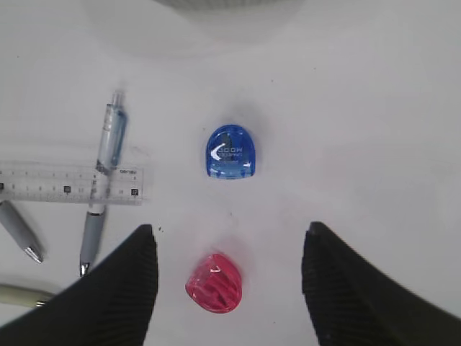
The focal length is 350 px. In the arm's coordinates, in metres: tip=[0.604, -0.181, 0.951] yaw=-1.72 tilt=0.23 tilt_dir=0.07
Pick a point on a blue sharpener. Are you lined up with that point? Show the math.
Blue sharpener: at (230, 152)
Where the gripper would land: (234, 156)
Gap right in the picture ≈ -0.003 m
Gap up in the picture ≈ 0.004 m
Picture right, in the arm's axes = (cos(yaw), sin(yaw)) = (cos(-1.72), sin(-1.72)) = (-0.149, -0.989)
Picture up, in the arm's axes = (-sin(yaw), cos(yaw)) = (0.989, -0.149)
Move = gap right × picture right + gap up × picture up = -0.003 × (-0.149, -0.989) + 0.004 × (0.989, -0.149) = (0.004, 0.002) m
New position = tip + move = (0.604, -0.181) + (0.004, 0.002) = (0.608, -0.179) m
Distance to move = √(0.004² + 0.002²) = 0.004 m
Lined up (within 0.02 m)? 0.004 < 0.02, so yes
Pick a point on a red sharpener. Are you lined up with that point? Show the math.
Red sharpener: at (215, 282)
Where the gripper would land: (234, 156)
Gap right in the picture ≈ -0.014 m
Gap up in the picture ≈ -0.096 m
Picture right, in the arm's axes = (cos(yaw), sin(yaw)) = (cos(-1.72), sin(-1.72)) = (-0.149, -0.989)
Picture up, in the arm's axes = (-sin(yaw), cos(yaw)) = (0.989, -0.149)
Move = gap right × picture right + gap up × picture up = -0.014 × (-0.149, -0.989) + (-0.096) × (0.989, -0.149) = (-0.093, 0.028) m
New position = tip + move = (0.604, -0.181) + (-0.093, 0.028) = (0.511, -0.153) m
Distance to move = √((-0.093)² + 0.028²) = 0.097 m
Lined up (within 0.02 m)? 0.097 ≥ 0.02, so no
